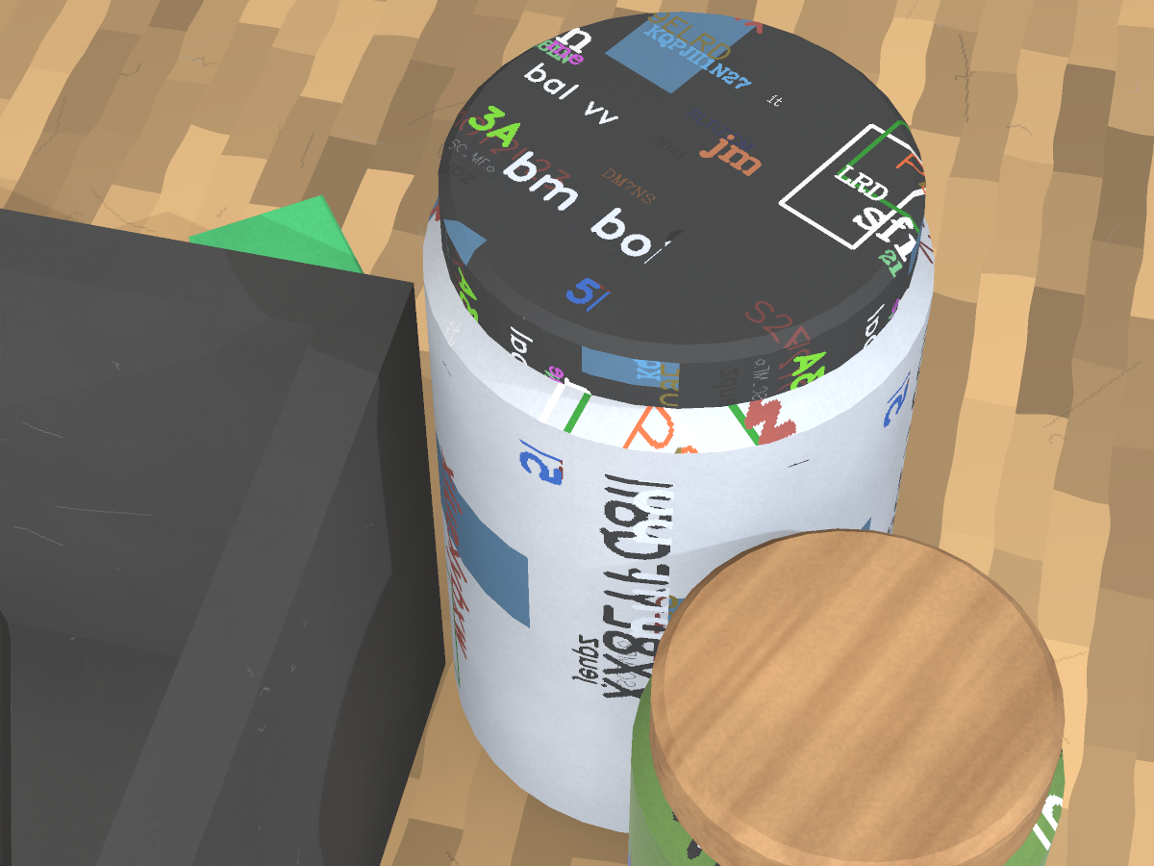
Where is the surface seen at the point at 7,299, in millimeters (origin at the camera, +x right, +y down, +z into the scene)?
(-100, -23, 419)

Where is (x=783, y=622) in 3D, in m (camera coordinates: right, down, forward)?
(0.033, 0.030, 0.378)

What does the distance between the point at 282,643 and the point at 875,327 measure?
0.106 metres

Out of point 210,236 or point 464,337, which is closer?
point 464,337

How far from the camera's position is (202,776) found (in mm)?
349

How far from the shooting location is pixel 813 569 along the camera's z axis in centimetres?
38.4

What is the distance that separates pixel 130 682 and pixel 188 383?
0.320 ft

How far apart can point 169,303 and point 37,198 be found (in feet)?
0.638

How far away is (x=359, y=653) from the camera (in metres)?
0.421

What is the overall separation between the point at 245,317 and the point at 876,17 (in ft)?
0.905

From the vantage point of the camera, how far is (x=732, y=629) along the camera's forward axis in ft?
1.236

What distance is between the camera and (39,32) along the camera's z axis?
0.627m

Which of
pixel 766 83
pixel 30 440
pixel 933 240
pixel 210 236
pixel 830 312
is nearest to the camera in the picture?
pixel 830 312

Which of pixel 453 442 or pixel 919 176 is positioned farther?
pixel 453 442

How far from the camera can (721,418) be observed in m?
0.375

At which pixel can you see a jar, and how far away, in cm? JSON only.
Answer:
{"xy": [655, 356], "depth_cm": 36.3}

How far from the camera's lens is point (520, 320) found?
370 mm

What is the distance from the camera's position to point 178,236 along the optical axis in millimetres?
581
